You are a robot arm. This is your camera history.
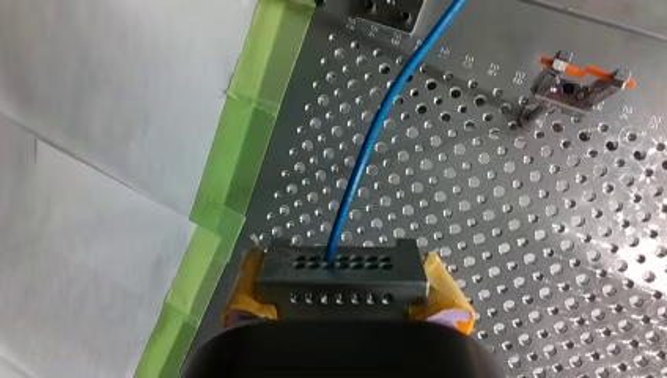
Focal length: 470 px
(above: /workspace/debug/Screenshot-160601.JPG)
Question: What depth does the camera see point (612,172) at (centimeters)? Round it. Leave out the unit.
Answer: 35

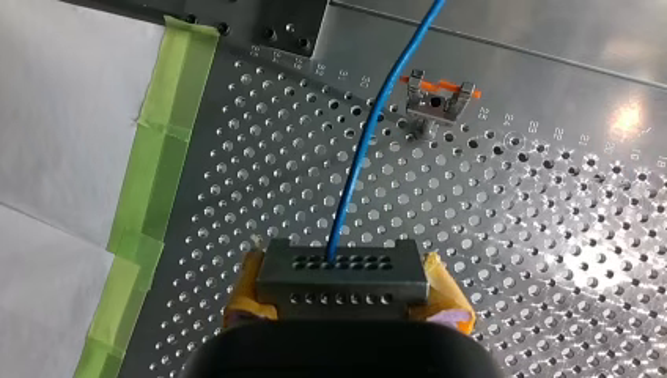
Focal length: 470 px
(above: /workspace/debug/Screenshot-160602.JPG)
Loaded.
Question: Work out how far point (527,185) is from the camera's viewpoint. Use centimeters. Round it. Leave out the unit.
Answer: 38

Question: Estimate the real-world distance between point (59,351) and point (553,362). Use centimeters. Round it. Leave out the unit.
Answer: 44

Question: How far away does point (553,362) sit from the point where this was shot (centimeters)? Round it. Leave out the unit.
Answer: 38

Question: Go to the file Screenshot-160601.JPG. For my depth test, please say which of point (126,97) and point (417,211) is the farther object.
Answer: point (126,97)

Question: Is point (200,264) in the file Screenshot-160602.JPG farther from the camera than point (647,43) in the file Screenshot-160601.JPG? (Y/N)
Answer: Y

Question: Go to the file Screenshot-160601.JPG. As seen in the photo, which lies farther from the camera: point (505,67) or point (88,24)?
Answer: point (88,24)

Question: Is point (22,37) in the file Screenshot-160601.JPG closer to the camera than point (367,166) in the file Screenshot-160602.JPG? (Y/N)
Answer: N

